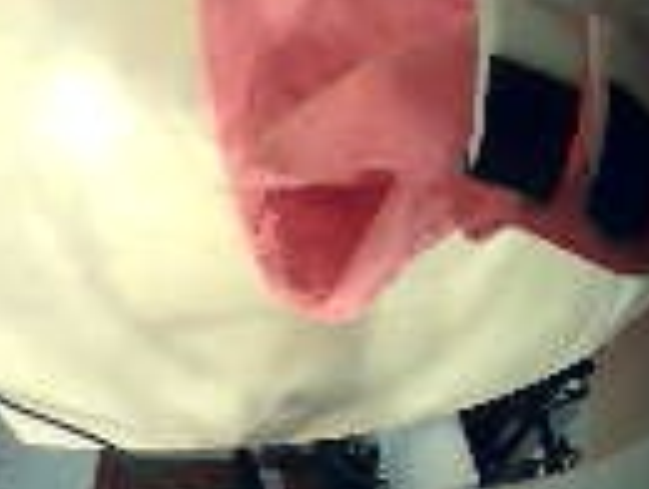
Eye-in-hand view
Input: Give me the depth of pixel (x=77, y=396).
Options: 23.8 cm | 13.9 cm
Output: 23.8 cm
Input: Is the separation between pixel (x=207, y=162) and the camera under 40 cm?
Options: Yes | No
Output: Yes
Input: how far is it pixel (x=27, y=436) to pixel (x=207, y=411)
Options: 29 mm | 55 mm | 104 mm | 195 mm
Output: 195 mm
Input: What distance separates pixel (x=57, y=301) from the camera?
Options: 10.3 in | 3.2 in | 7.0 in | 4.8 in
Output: 7.0 in
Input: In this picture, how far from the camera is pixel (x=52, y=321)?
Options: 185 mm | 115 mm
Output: 185 mm
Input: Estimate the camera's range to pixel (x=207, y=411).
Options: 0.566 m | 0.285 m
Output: 0.285 m
